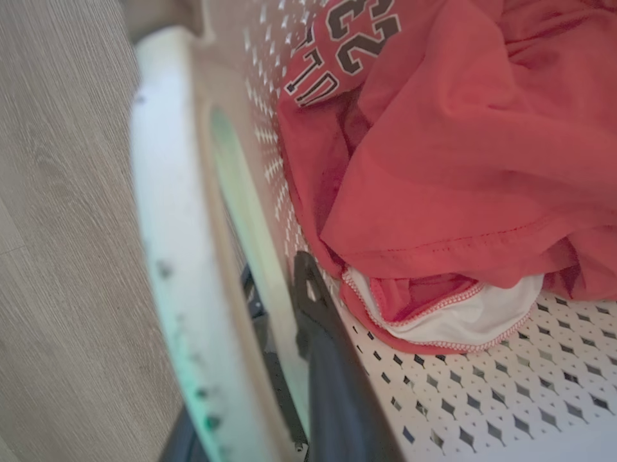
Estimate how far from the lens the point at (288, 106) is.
~14cm
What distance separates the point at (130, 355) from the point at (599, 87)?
~51cm
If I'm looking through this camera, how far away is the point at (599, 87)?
~12cm
